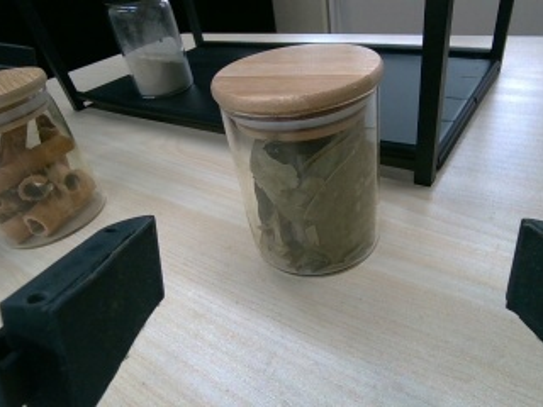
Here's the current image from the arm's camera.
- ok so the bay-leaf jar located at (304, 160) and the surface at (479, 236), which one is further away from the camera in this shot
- The farther one is the surface at (479, 236).
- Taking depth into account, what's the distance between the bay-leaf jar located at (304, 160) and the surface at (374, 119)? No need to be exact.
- It comes to 3 cm.
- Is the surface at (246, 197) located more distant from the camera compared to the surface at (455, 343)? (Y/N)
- Y
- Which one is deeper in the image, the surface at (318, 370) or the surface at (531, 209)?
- Probably the surface at (531, 209).
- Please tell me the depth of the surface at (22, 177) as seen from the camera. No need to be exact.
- The camera is 21 cm from the surface at (22, 177).
